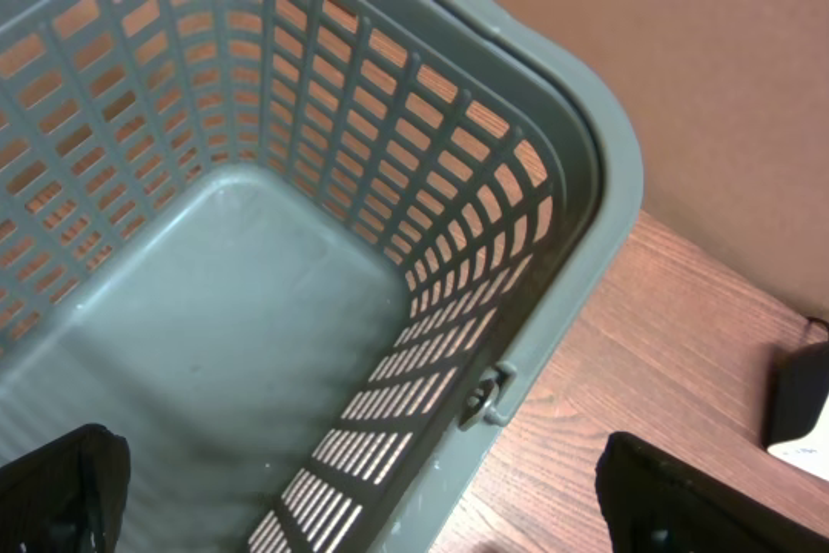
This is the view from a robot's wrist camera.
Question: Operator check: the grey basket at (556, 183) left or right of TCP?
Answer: Right.

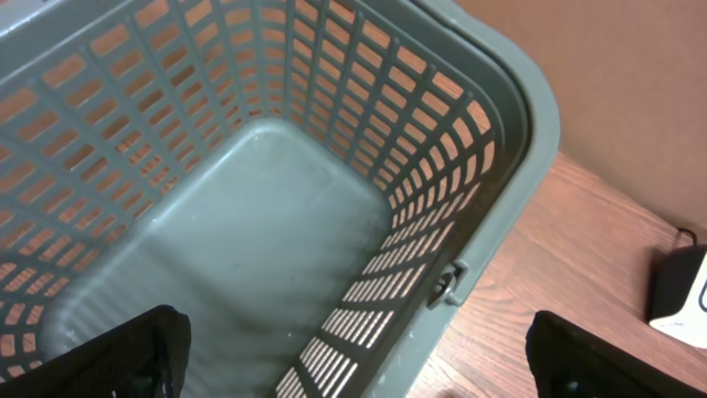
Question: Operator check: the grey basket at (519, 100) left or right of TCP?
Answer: Right.

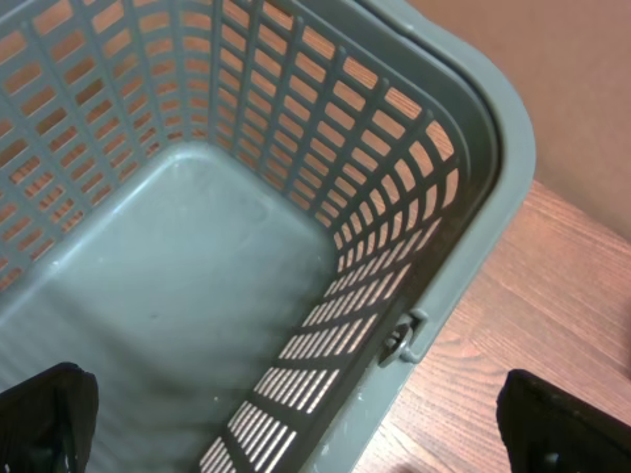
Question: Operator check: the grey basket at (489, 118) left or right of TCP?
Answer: Right.

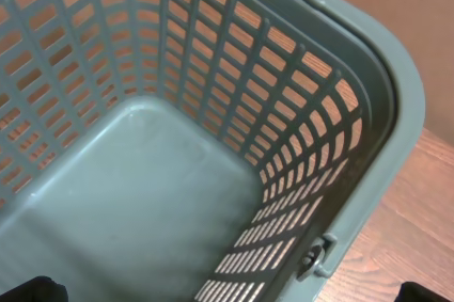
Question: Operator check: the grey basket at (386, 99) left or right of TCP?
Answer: Right.

